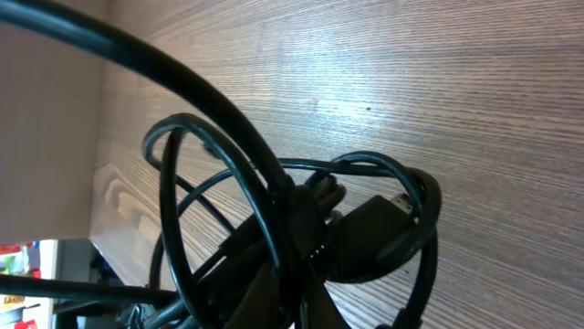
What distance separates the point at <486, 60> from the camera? 20.1 centimeters
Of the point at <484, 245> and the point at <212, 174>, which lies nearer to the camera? the point at <484, 245>
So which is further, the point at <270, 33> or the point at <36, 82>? the point at <36, 82>
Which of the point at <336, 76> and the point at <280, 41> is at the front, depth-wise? the point at <336, 76>
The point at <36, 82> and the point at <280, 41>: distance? 68.4 centimeters
